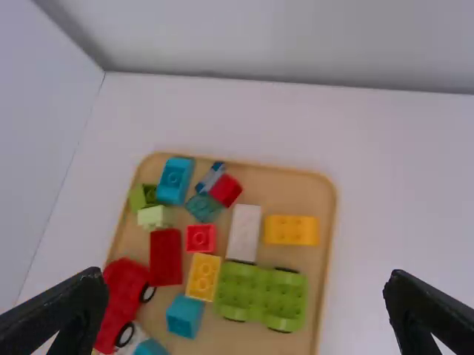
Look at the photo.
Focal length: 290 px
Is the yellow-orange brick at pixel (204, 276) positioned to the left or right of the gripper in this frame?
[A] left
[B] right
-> [A] left
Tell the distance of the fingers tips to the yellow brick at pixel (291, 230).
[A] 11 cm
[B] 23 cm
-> [B] 23 cm
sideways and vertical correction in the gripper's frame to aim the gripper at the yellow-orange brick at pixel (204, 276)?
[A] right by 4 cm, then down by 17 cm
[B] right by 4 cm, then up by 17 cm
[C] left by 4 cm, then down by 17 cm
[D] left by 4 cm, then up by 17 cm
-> [C] left by 4 cm, then down by 17 cm
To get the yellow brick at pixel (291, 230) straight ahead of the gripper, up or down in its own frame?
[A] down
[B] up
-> [A] down
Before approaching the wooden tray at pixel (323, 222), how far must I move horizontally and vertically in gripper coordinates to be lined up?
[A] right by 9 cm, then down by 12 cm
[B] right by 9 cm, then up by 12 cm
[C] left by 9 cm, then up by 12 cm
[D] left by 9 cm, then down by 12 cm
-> [A] right by 9 cm, then down by 12 cm
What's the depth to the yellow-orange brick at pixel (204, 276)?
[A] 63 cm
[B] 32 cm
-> [B] 32 cm
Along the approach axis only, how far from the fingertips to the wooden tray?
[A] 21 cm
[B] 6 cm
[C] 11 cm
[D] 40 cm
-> [A] 21 cm
